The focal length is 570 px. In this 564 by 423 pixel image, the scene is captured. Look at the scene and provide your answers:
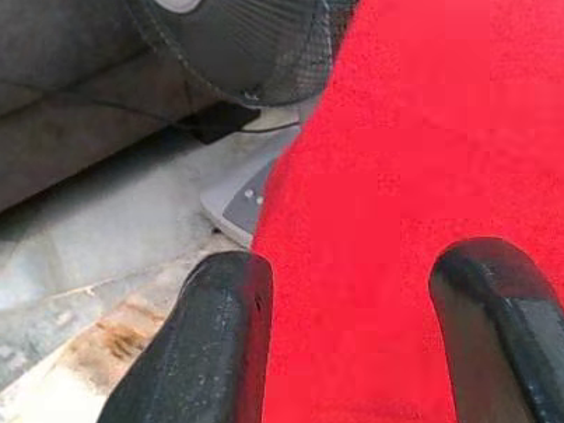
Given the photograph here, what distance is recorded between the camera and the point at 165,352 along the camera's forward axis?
0.066 m

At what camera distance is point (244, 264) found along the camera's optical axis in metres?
0.093

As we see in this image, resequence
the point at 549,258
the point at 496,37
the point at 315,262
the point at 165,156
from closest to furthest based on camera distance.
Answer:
1. the point at 549,258
2. the point at 496,37
3. the point at 315,262
4. the point at 165,156

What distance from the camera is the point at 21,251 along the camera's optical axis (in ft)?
2.664

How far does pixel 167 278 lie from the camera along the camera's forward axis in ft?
2.444

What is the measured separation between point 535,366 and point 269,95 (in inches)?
20.14

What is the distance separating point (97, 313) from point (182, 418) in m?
0.703

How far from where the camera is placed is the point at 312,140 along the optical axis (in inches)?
13.23

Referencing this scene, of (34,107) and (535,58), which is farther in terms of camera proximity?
(34,107)

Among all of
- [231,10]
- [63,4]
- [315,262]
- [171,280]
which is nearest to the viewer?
[315,262]

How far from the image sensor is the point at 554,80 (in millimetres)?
246

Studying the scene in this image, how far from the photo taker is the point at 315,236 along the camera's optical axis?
325 mm

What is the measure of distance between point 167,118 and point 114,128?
0.080 m

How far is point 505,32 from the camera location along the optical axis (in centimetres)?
26.5

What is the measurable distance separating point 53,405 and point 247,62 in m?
0.424

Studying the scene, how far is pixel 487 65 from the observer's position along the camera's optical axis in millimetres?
267

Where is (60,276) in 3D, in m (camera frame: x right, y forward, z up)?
(-0.292, 0.770, -0.087)

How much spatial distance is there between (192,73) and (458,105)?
344 mm

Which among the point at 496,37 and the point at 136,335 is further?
the point at 136,335

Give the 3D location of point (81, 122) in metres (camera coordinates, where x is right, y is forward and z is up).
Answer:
(-0.256, 0.756, 0.114)

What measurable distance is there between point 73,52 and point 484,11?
1.737ft

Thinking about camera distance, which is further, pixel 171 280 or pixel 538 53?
pixel 171 280

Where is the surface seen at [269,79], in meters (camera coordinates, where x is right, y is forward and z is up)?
(-0.011, 0.535, 0.121)
